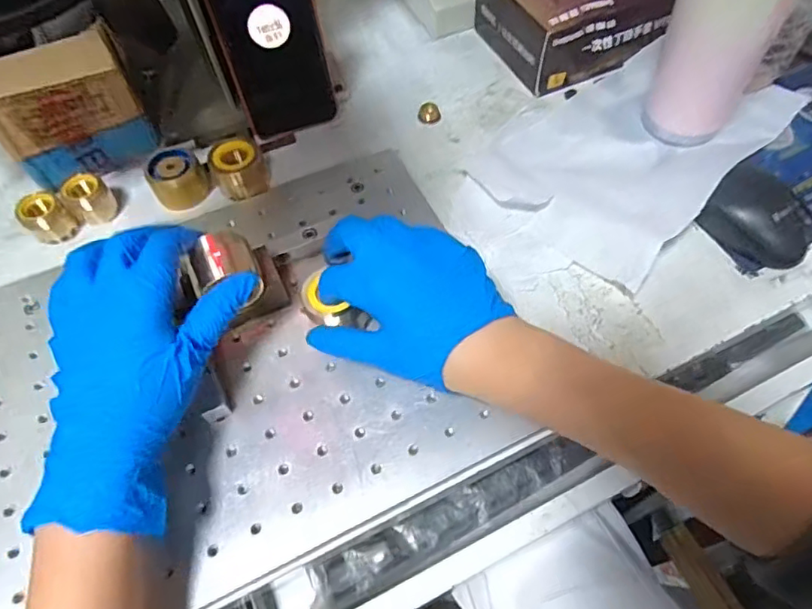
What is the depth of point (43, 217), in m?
0.408
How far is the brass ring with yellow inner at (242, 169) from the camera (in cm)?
43.8
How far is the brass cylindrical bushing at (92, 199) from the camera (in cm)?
43.0
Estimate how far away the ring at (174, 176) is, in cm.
43.4
